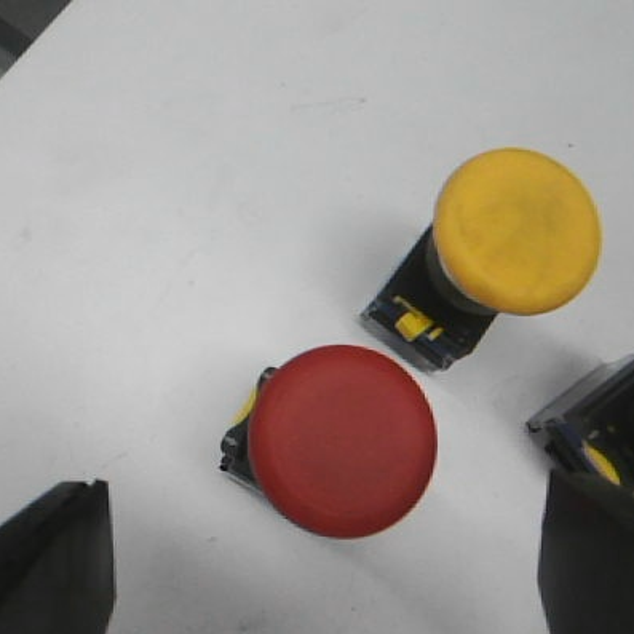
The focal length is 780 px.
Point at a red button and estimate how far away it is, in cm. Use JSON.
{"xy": [342, 431], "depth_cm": 15.6}
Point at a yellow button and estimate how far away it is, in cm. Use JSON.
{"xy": [515, 224], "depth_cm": 17.3}
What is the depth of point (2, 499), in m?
0.213
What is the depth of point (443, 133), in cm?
25.8
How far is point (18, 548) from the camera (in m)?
0.090
